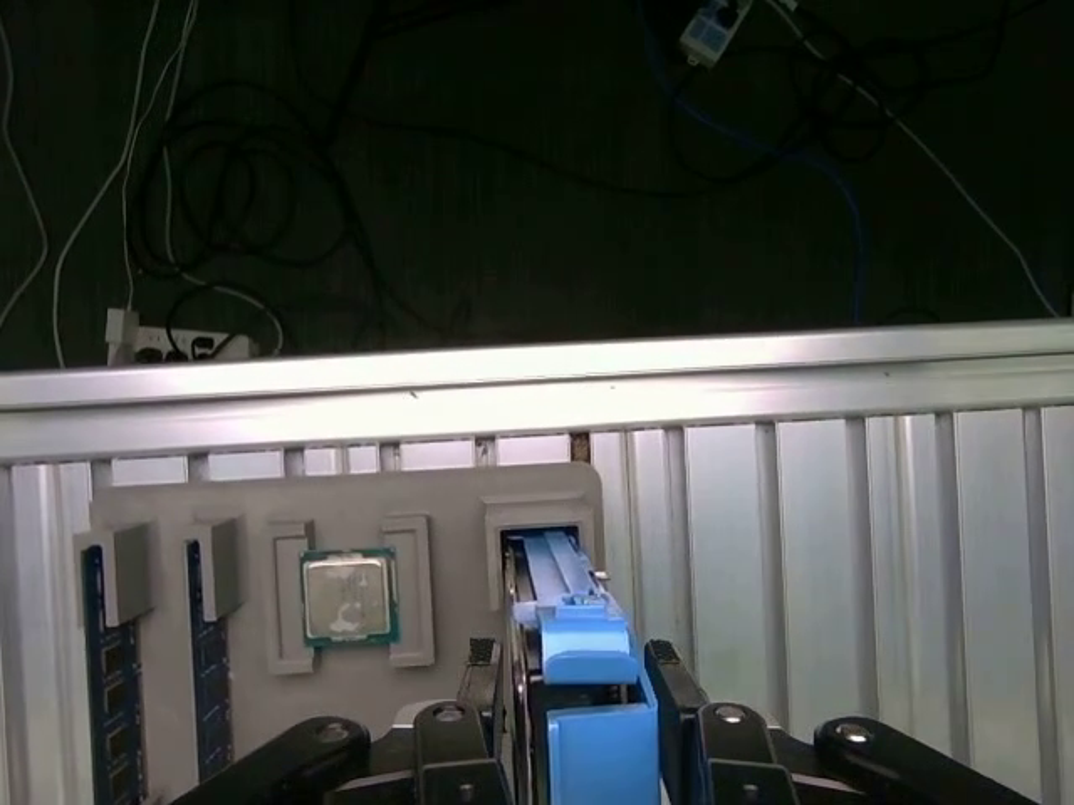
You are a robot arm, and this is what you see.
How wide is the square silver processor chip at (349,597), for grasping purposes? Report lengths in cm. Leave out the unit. 3.6
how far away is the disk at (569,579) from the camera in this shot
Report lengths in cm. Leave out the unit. 17.8
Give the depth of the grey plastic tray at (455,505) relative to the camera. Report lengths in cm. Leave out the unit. 27.0
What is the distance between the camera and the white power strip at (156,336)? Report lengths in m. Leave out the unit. 1.075
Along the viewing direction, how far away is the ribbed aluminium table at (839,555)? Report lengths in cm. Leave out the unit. 28.5
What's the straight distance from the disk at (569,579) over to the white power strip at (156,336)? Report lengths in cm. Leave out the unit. 110.9
